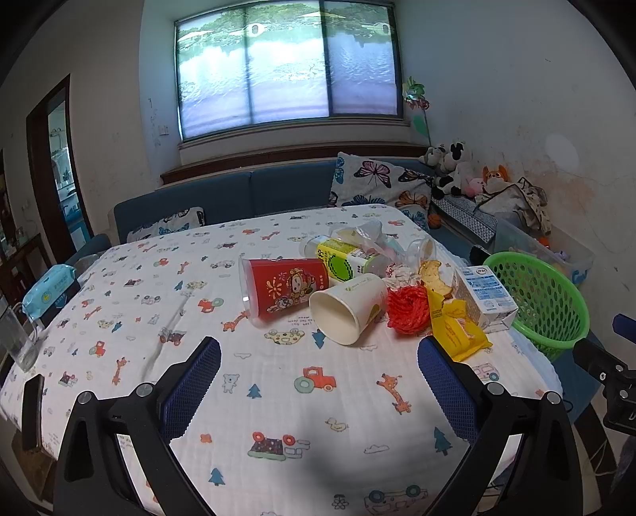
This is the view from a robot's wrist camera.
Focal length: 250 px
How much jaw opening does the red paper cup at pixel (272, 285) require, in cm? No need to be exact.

Somewhere near 6 centimeters.

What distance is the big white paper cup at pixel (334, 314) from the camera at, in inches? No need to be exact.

I'd estimate 12 inches.

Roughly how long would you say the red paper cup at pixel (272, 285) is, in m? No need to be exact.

Around 0.12 meters long.

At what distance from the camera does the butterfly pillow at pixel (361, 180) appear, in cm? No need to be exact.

125 centimeters, roughly.

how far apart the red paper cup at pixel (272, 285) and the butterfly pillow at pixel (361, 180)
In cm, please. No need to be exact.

approx 112 centimeters

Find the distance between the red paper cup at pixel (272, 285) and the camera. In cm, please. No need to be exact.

Around 30 centimeters.

